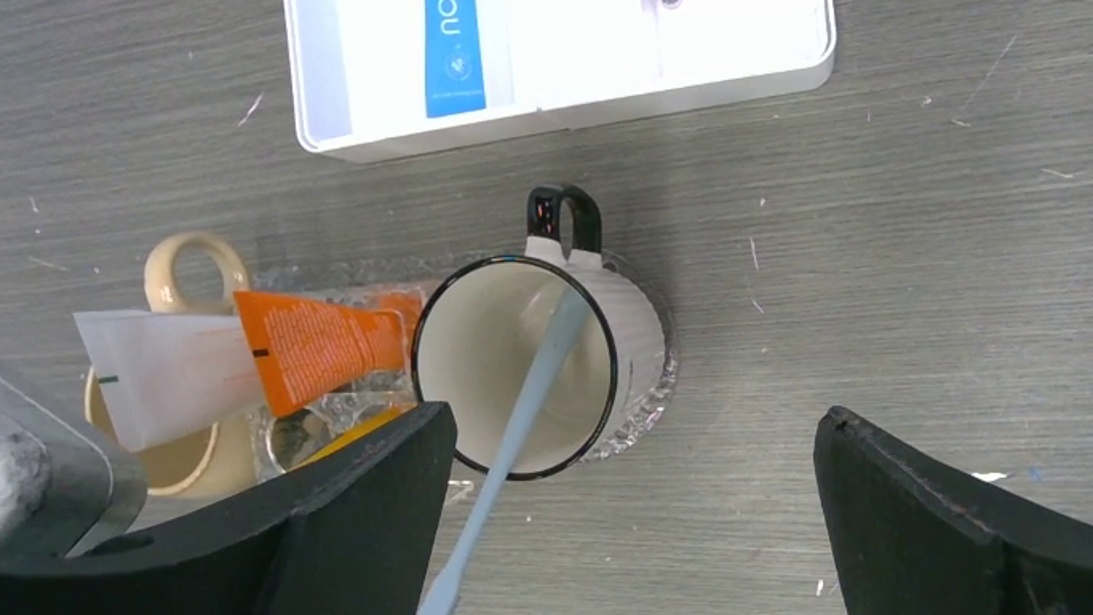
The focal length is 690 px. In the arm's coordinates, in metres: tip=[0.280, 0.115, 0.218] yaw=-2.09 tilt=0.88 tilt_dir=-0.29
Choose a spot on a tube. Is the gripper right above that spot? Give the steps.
Tube: pixel (318, 342)
Where the gripper would land: (744, 358)
Offset right in the picture ≈ -0.143 m
Offset up in the picture ≈ 0.013 m
Picture right, in the arm's axes = (cos(yaw), sin(yaw)) = (cos(-2.09), sin(-2.09)) = (-0.496, -0.868)
Picture up, in the arm's axes = (-sin(yaw), cos(yaw)) = (0.868, -0.496)
Move = offset right · picture right + offset up · picture up = -0.143 · (-0.496, -0.868) + 0.013 · (0.868, -0.496) = (0.082, 0.118) m
New position = tip + move = (0.280, 0.115) + (0.082, 0.118) = (0.362, 0.233) m
Length of the move = √(0.082² + 0.118²) = 0.144 m
Lined up (within 0.02 m)? 0.144 ≥ 0.02, so no
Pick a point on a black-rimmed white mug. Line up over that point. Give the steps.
Black-rimmed white mug: pixel (492, 305)
Where the gripper would land: (744, 358)
Offset right in the picture ≈ -0.101 m
Offset up in the picture ≈ 0.026 m
Picture right, in the arm's axes = (cos(yaw), sin(yaw)) = (cos(-2.09), sin(-2.09)) = (-0.496, -0.868)
Picture up, in the arm's axes = (-sin(yaw), cos(yaw)) = (0.868, -0.496)
Move = offset right · picture right + offset up · picture up = -0.101 · (-0.496, -0.868) + 0.026 · (0.868, -0.496) = (0.073, 0.075) m
New position = tip + move = (0.280, 0.115) + (0.073, 0.075) = (0.353, 0.190) m
Length of the move = √(0.073² + 0.075²) = 0.105 m
Lined up before the move (within 0.02 m)? 0.105 ≥ 0.02, so no
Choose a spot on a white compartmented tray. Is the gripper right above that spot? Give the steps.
White compartmented tray: pixel (596, 58)
Where the gripper would land: (744, 358)
Offset right in the picture ≈ -0.073 m
Offset up in the picture ≈ 0.153 m
Picture right, in the arm's axes = (cos(yaw), sin(yaw)) = (cos(-2.09), sin(-2.09)) = (-0.496, -0.868)
Picture up, in the arm's axes = (-sin(yaw), cos(yaw)) = (0.868, -0.496)
Move = offset right · picture right + offset up · picture up = -0.073 · (-0.496, -0.868) + 0.153 · (0.868, -0.496) = (0.169, -0.013) m
New position = tip + move = (0.280, 0.115) + (0.169, -0.013) = (0.449, 0.102) m
Length of the move = √(0.169² + (-0.013)²) = 0.169 m
Lined up (within 0.02 m)? 0.169 ≥ 0.02, so no
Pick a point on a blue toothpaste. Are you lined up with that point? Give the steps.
Blue toothpaste: pixel (454, 79)
Where the gripper would land: (744, 358)
Offset right in the picture ≈ -0.148 m
Offset up in the picture ≈ 0.147 m
Picture right, in the arm's axes = (cos(yaw), sin(yaw)) = (cos(-2.09), sin(-2.09)) = (-0.496, -0.868)
Picture up, in the arm's axes = (-sin(yaw), cos(yaw)) = (0.868, -0.496)
Move = offset right · picture right + offset up · picture up = -0.148 · (-0.496, -0.868) + 0.147 · (0.868, -0.496) = (0.201, 0.056) m
New position = tip + move = (0.280, 0.115) + (0.201, 0.056) = (0.481, 0.171) m
Length of the move = √(0.201² + 0.056²) = 0.209 m
Lined up (within 0.02 m)? 0.209 ≥ 0.02, so no
